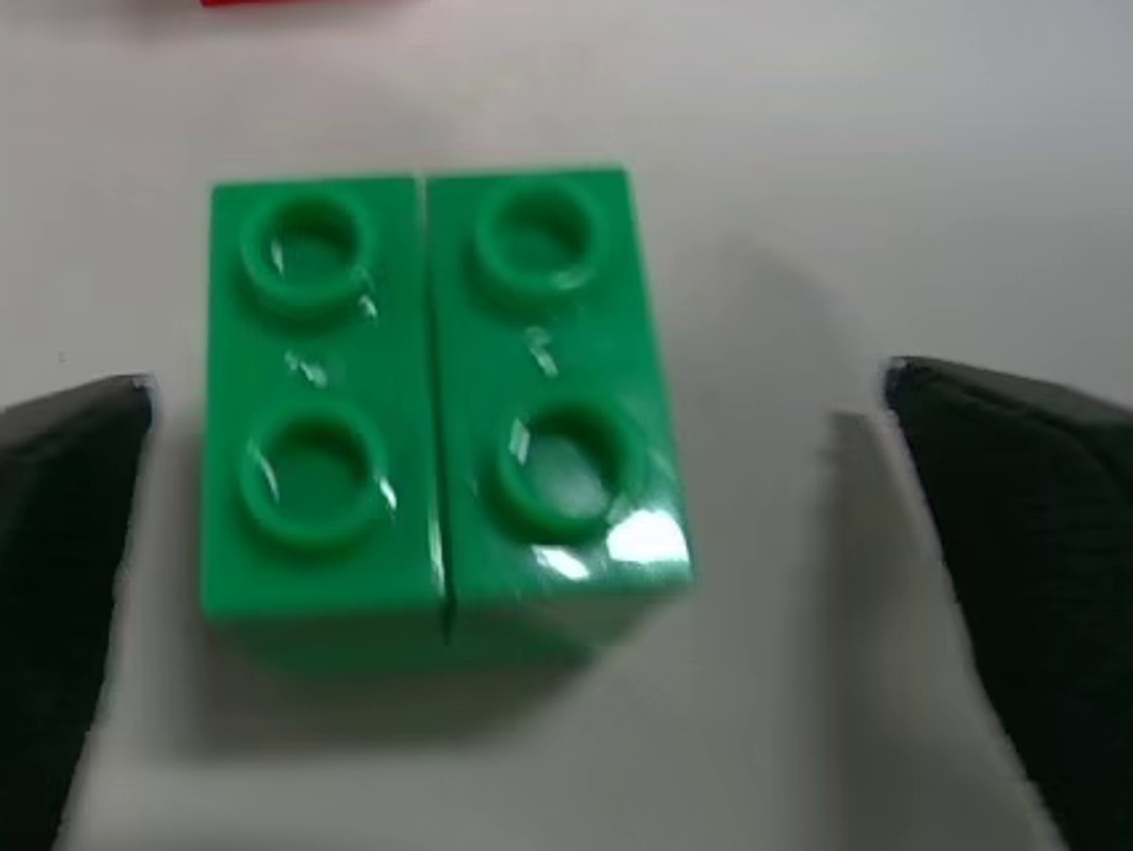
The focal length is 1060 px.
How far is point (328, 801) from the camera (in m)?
0.093
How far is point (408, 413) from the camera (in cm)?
8.0
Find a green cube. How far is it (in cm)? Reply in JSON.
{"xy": [565, 506], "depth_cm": 7.8}
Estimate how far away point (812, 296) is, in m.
0.113
